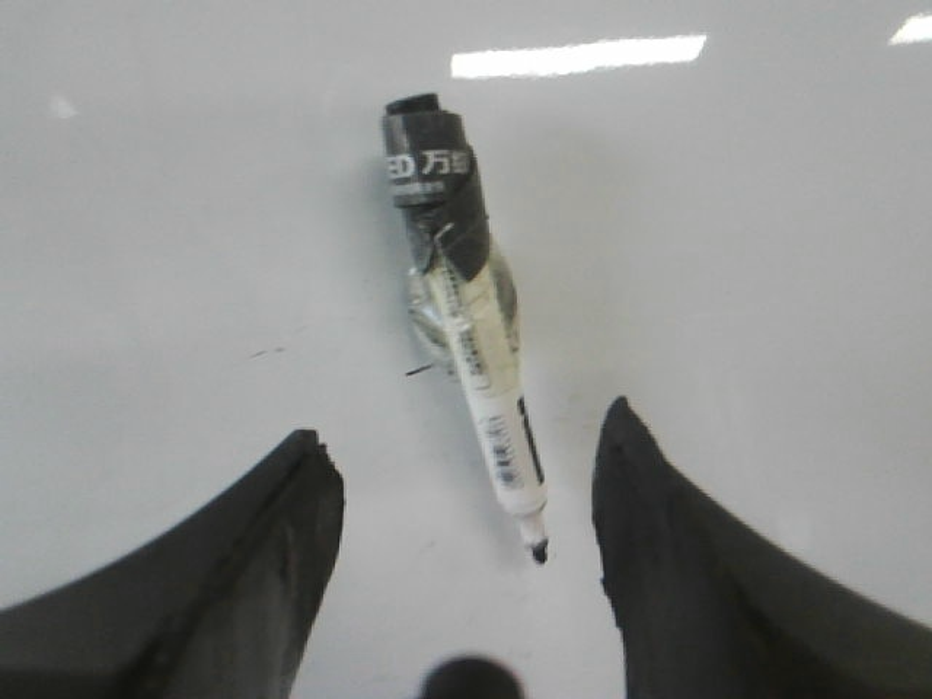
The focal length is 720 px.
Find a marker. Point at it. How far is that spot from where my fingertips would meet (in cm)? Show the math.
Where the fingertips would meet: pixel (464, 524), depth ≈ 11.6 cm
Marker: pixel (463, 302), depth ≈ 17.5 cm
Ahead = object depth − fingertip depth = 17.5 − 11.6 = 5.9 cm
Right of the fingertips ≈ 0.0 cm
Down from the fingertips ≈ -3.7 cm
Straight-line distance = √(ahead² + right² + down²) = √(5.9² + 0.0² + (-3.7)²) = 7.0 cm
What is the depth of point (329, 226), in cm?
19.3
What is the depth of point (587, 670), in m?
0.248
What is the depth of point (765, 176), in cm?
19.8
